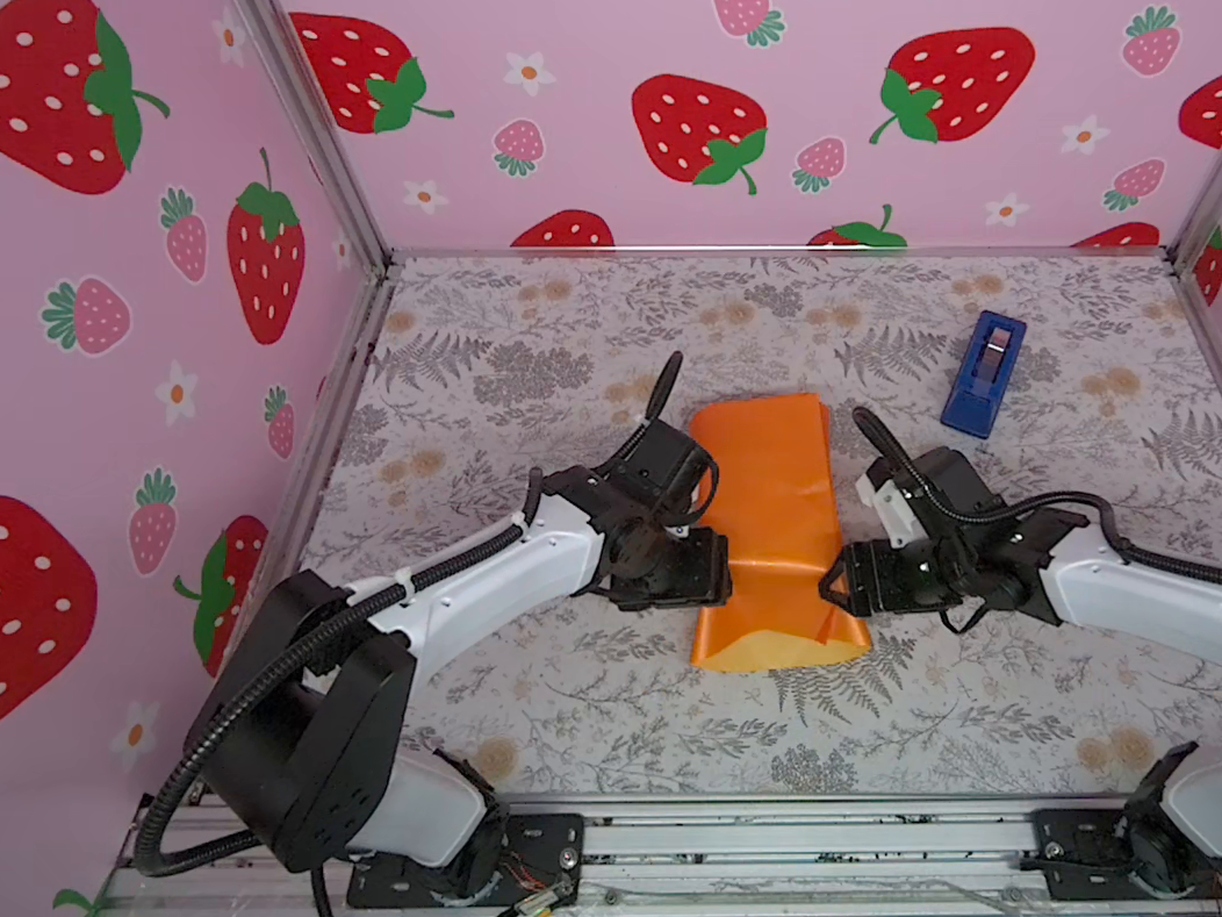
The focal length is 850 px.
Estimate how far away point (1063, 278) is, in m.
1.218
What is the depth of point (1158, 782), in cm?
66.3
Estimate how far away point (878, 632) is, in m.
0.890
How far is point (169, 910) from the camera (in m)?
0.739
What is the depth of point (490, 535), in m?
0.557
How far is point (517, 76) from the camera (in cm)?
105.6
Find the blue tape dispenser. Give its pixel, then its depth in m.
(973, 402), 0.997 m
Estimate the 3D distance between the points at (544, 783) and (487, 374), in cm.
50.6
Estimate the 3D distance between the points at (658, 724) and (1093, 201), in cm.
90.7
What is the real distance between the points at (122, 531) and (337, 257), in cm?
50.8
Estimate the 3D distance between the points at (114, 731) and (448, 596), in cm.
51.2
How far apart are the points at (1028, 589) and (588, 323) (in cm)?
70.2
